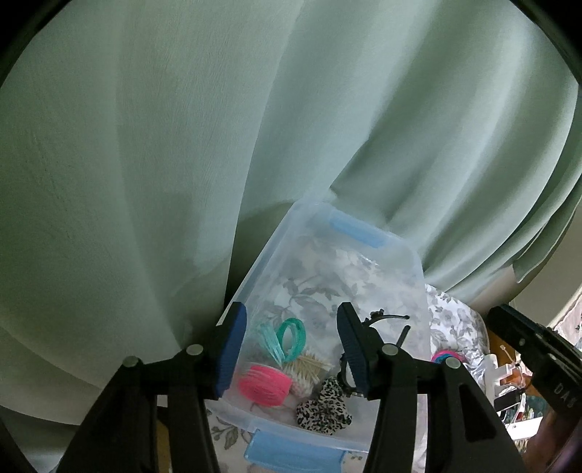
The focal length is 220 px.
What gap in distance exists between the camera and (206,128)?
14.6 centimetres

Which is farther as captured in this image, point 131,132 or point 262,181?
point 262,181

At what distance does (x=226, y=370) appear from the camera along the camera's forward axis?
74 mm

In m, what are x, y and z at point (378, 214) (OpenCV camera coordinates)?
(0.178, -0.070, 0.423)

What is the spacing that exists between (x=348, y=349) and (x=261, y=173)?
30.9cm

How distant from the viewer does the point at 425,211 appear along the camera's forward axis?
0.368 meters

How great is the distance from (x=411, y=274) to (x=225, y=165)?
0.274 meters

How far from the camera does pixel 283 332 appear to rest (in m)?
0.301

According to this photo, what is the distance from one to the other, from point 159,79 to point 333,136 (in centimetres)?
27.0

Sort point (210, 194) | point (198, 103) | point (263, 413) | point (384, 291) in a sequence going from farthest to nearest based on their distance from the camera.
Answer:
point (384, 291)
point (263, 413)
point (210, 194)
point (198, 103)

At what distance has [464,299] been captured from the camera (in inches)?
19.12

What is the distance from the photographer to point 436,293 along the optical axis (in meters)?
0.482

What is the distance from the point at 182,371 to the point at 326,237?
1.014 feet

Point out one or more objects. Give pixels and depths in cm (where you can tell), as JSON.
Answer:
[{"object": "pink thread spool", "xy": [264, 386]}, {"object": "black hair clip", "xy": [377, 316]}, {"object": "clear plastic container", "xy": [262, 266]}, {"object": "leopard scrunchie", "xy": [324, 409], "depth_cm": 24.1}]

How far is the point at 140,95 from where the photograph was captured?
0.085 metres

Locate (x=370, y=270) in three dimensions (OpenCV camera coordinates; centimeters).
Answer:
(18.8, 4.8, 49.3)

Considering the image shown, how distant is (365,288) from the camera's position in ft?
1.470

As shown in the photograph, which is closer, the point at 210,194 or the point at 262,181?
the point at 210,194
